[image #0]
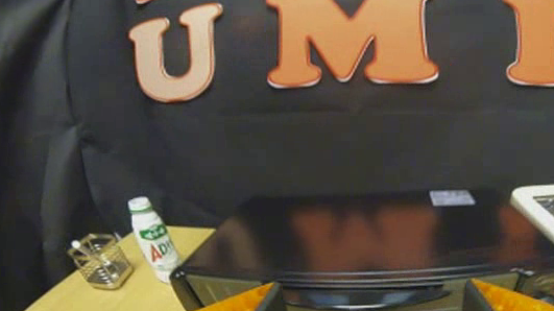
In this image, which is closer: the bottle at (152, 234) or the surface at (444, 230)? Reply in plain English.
Between the bottle at (152, 234) and the surface at (444, 230), the one that comes first in depth is the surface at (444, 230).
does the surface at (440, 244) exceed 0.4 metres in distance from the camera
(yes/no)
no
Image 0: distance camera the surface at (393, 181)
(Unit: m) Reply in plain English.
Seen from the camera, the surface at (393, 181) lies at a depth of 0.722 metres.
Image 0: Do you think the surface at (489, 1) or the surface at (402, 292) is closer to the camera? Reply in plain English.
The nearer to the camera, of the surface at (489, 1) and the surface at (402, 292), is the surface at (402, 292).
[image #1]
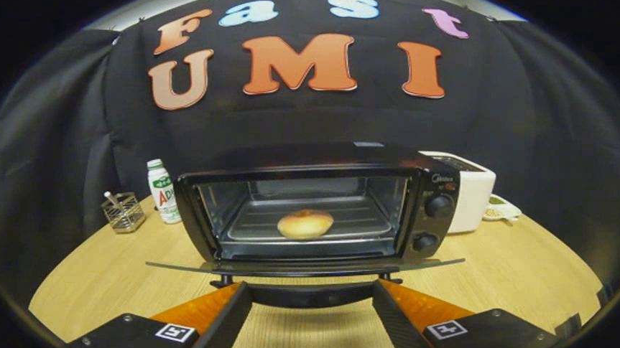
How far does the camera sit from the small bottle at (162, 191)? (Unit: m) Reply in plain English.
Measured from the camera, the small bottle at (162, 191) is 0.483 metres away.
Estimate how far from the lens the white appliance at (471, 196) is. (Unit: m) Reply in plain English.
The camera sees the white appliance at (471, 196) at a depth of 0.373 metres.
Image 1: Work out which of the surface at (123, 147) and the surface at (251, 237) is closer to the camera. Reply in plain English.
When the surface at (123, 147) and the surface at (251, 237) are compared by distance to the camera, the closer is the surface at (251, 237).
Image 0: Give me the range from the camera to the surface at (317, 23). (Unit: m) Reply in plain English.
Looking through the camera, the surface at (317, 23) is about 0.690 metres away.
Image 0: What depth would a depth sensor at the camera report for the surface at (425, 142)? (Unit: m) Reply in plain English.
The surface at (425, 142) has a depth from the camera of 0.679 metres.
